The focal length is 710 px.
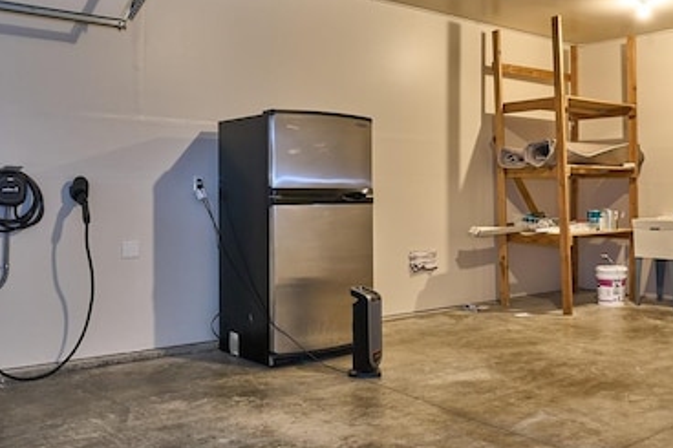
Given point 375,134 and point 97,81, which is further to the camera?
point 375,134

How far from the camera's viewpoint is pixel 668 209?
22.4 ft

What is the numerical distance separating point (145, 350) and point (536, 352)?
2.63 metres

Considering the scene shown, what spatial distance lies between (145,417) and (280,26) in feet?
10.1

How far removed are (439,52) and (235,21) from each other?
2076 mm

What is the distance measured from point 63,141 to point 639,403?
3.73 meters

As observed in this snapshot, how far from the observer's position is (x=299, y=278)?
4644 millimetres

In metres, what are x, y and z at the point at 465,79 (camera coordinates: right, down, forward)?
(1.24, -1.39, 6.63)

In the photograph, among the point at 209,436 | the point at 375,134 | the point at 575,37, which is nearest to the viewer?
the point at 209,436

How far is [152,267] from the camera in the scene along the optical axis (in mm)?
4982

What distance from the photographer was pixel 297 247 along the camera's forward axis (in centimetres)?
462

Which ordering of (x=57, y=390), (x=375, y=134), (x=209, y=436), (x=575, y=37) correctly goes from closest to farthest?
(x=209, y=436)
(x=57, y=390)
(x=375, y=134)
(x=575, y=37)

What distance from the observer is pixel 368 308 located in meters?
4.22

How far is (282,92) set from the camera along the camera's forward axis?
5.49 metres

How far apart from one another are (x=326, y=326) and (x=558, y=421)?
182cm

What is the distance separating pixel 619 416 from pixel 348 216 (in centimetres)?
216

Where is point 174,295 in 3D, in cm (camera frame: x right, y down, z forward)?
(-109, 48, 508)

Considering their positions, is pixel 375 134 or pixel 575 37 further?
pixel 575 37

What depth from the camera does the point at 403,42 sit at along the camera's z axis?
6169 mm

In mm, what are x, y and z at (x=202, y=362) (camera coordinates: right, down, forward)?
(-859, 900, 4822)

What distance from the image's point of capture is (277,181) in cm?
452

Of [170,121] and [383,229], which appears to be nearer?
[170,121]

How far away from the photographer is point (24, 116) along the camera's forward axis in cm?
452
